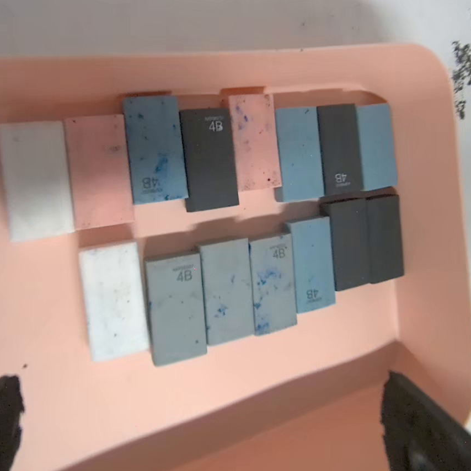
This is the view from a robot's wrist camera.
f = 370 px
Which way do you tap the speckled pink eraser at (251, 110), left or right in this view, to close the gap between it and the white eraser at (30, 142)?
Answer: left
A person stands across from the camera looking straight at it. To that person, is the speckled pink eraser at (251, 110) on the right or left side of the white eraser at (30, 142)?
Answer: left
